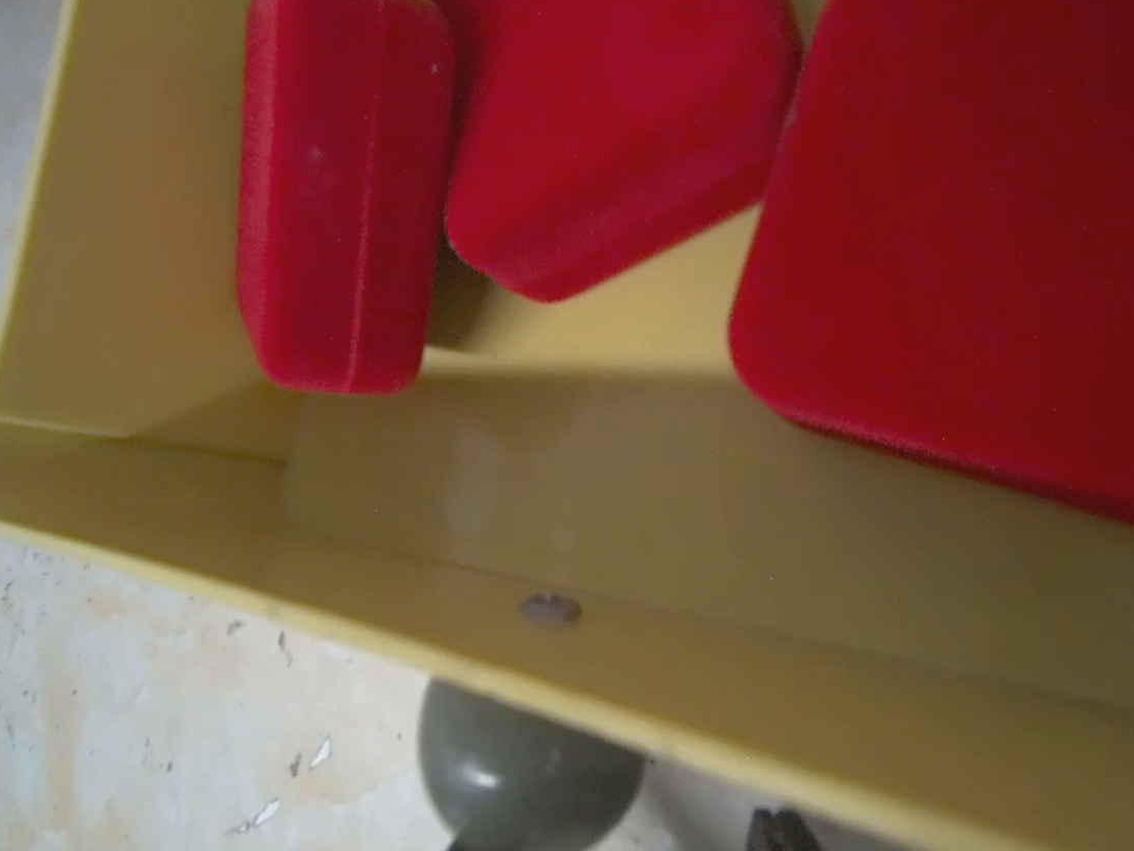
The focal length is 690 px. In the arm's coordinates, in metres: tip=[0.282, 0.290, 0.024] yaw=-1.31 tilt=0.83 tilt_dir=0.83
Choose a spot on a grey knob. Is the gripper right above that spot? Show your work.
Grey knob: pixel (530, 790)
Going straight down, the gripper lands at: (678, 800)
Gap right in the picture ≈ 0.003 m
Gap up in the picture ≈ 0.011 m
Picture right, in the arm's axes = (cos(yaw), sin(yaw)) = (cos(-1.31), sin(-1.31)) = (0.258, -0.966)
Picture up, in the arm's axes = (-sin(yaw), cos(yaw)) = (0.966, 0.258)
Move = gap right × picture right + gap up × picture up = 0.003 × (0.258, -0.966) + 0.011 × (0.966, 0.258) = (0.011, 0.000) m
Target = tip + move = (0.282, 0.290) + (0.011, 0.000) = (0.293, 0.290) m
Distance to move = √(0.011² + 0.000²) = 0.011 m
Lined up (within 0.02 m)? 0.011 < 0.02, so yes
